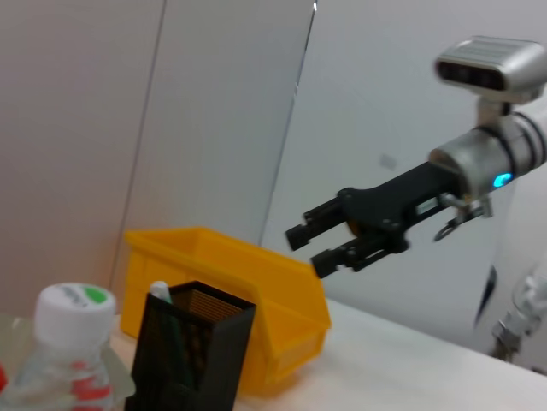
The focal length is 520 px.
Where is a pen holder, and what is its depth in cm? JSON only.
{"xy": [194, 337], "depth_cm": 41.8}
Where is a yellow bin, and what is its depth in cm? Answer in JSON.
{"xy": [291, 324], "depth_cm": 61.8}
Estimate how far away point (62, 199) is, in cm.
52.5
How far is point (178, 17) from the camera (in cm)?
60.7
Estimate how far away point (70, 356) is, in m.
0.216
